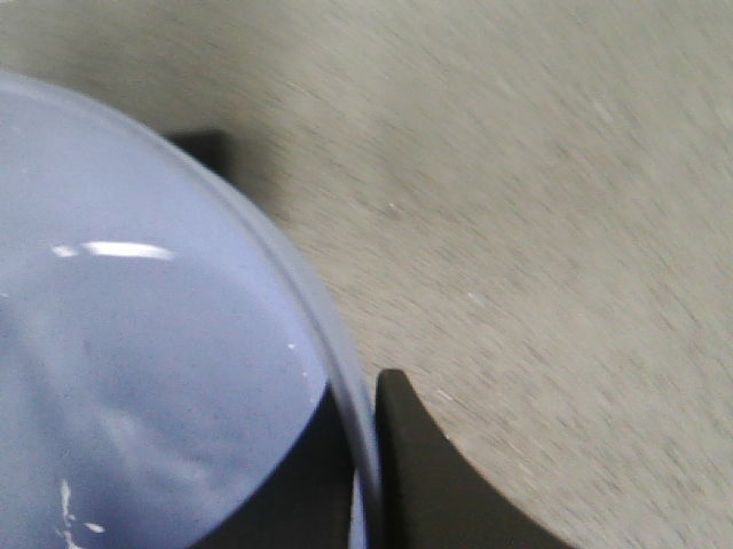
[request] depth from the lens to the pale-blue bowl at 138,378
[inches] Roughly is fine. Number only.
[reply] 7
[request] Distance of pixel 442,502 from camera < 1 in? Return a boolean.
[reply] false
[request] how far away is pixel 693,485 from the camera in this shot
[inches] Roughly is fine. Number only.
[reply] 11
